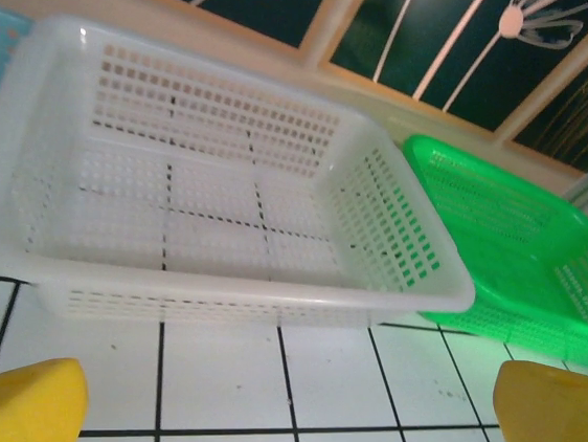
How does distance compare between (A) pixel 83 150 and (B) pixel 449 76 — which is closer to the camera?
(A) pixel 83 150

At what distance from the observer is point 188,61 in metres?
0.38

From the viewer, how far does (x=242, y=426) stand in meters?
0.28

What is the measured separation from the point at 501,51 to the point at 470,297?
0.39 metres

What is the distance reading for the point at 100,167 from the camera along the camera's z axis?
0.38 m

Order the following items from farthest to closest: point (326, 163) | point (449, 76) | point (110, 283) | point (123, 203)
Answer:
1. point (449, 76)
2. point (326, 163)
3. point (123, 203)
4. point (110, 283)

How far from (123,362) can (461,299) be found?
252 millimetres

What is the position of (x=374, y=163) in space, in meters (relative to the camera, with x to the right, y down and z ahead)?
(0.087, -0.062, 0.456)

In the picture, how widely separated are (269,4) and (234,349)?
1.214 feet

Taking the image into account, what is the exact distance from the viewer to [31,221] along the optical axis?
25.5cm

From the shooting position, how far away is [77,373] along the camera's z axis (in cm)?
9.0

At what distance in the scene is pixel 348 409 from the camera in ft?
1.09

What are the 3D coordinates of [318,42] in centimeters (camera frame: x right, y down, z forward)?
(3.0, -21.6, 50.4)

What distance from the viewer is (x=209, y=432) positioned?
27.1 cm

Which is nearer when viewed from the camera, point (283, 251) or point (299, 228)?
point (283, 251)

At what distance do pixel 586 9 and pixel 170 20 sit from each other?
512 mm

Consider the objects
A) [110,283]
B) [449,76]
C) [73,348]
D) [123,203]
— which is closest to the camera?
[110,283]

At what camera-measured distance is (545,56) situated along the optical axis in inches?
22.46

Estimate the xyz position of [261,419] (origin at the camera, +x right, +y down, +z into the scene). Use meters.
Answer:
(-0.024, 0.143, 0.293)

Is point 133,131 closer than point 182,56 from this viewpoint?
No

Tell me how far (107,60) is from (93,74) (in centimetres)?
1.8

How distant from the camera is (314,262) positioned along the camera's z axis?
42.7cm

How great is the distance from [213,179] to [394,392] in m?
0.27
